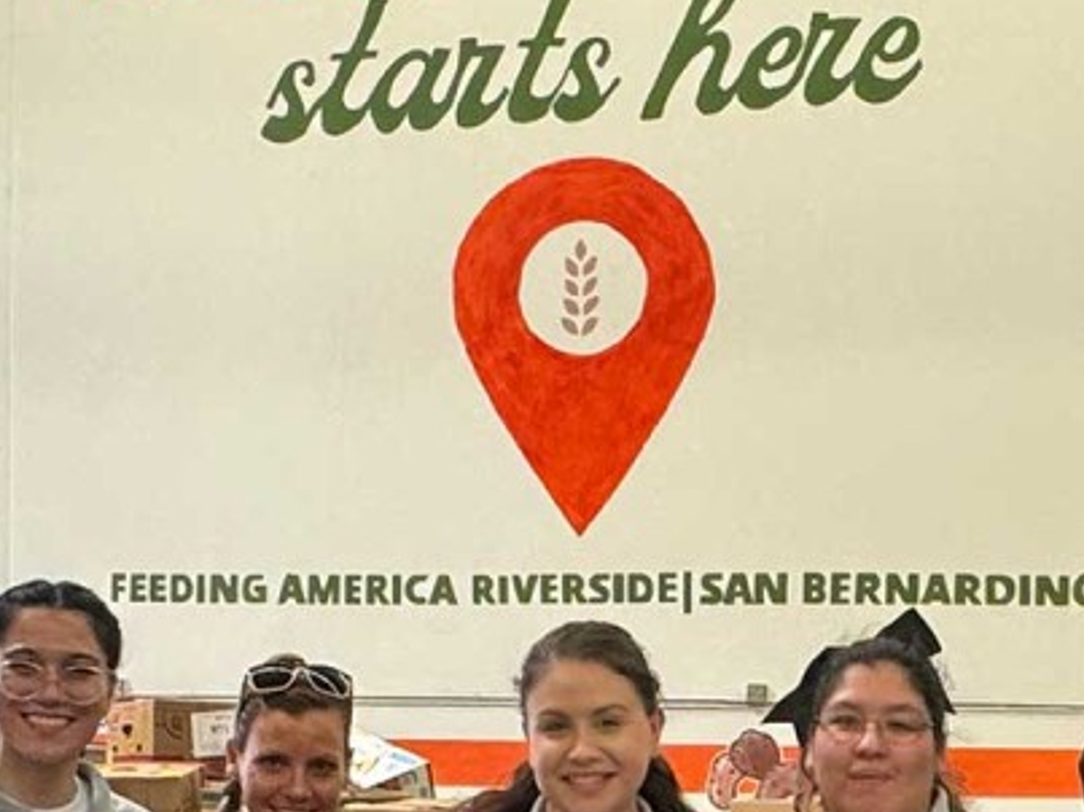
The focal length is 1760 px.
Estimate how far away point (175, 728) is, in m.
5.262
